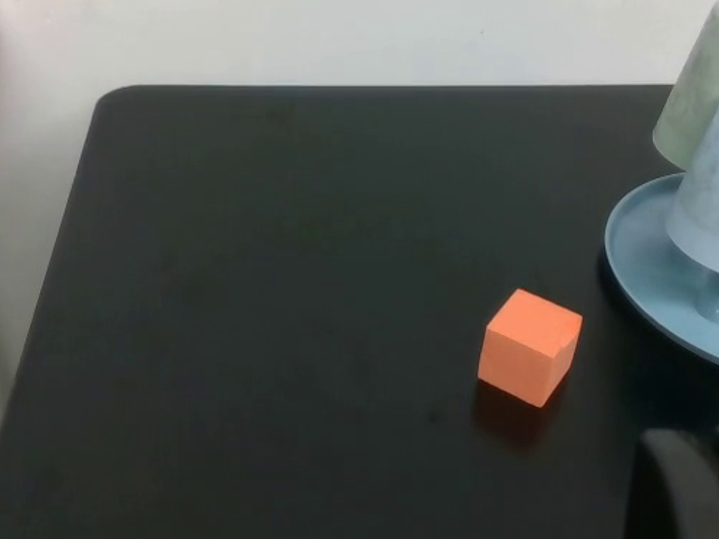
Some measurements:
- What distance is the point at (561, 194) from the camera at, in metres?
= 0.587
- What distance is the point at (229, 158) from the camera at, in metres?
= 0.607
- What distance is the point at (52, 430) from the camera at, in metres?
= 0.416
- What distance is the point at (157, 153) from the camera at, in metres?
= 0.610
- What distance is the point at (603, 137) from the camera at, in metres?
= 0.648
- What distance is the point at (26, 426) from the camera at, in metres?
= 0.417
